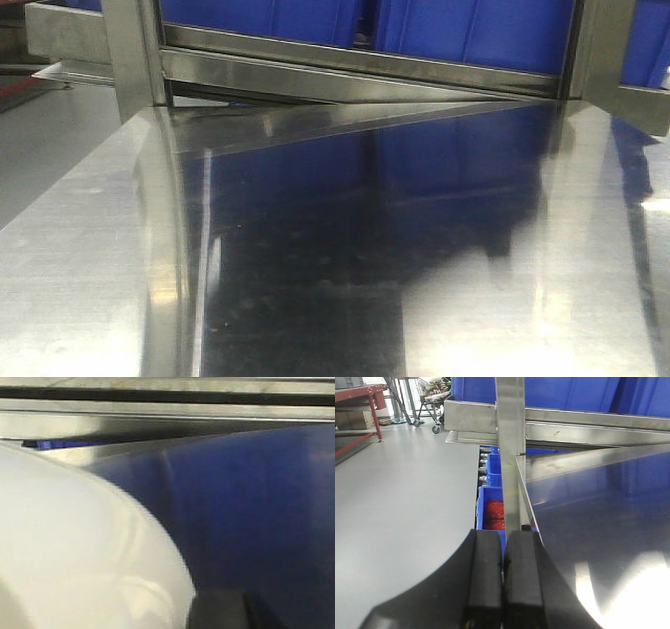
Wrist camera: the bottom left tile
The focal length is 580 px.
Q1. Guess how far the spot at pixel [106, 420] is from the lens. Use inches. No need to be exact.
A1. 26 in from the camera.

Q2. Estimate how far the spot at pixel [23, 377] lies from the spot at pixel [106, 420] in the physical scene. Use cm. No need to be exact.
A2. It's about 11 cm.

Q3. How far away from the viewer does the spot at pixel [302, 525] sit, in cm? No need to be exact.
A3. Looks like 48 cm.

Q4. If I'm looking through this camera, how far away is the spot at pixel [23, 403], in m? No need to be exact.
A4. 0.66 m or so.

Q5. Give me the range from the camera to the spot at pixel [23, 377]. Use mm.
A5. Maybe 666 mm.

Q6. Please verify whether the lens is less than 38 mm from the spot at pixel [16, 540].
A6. No.

